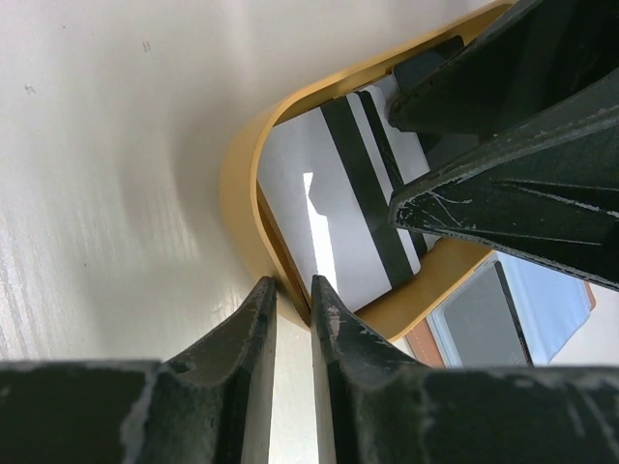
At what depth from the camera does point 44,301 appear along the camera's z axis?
0.141m

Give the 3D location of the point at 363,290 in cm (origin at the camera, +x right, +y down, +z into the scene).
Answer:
(2.3, 2.6, 18.5)

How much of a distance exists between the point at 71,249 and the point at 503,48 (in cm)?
18.1

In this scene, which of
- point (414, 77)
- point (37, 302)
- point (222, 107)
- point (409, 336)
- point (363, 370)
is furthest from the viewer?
point (409, 336)

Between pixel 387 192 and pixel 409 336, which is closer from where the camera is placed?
pixel 387 192

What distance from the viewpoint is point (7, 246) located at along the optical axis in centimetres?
13.5

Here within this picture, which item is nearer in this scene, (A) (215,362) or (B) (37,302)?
(A) (215,362)

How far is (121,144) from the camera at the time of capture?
0.152 m

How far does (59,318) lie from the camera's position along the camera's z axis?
0.144 metres

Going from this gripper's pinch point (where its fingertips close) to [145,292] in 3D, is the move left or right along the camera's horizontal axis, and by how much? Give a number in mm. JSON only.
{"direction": "left", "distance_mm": 57}

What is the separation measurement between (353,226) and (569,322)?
0.200 meters

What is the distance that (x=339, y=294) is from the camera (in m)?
0.181

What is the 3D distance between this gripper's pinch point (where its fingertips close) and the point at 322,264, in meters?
0.030

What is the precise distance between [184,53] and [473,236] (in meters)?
0.128

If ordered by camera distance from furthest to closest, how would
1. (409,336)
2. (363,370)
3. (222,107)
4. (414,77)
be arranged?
(409,336) > (414,77) > (222,107) > (363,370)

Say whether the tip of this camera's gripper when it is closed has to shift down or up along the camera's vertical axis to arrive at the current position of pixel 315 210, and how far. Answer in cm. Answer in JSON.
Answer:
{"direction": "up", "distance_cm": 2.8}

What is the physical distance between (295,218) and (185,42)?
0.082 metres

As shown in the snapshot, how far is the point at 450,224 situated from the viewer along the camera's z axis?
140 millimetres

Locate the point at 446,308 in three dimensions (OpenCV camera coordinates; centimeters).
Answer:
(7.4, 4.2, 22.7)

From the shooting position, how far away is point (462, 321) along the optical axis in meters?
0.234

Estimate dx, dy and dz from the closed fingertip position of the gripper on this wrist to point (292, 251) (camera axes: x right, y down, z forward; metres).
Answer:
(-0.001, -0.011, 0.022)

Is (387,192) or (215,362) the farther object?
(387,192)

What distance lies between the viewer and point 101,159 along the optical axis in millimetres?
149

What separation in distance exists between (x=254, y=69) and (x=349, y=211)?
0.073m

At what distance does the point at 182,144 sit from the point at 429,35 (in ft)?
0.389

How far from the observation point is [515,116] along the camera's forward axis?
18.5 centimetres

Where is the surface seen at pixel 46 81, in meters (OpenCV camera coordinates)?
(-0.090, -0.051, 0.139)
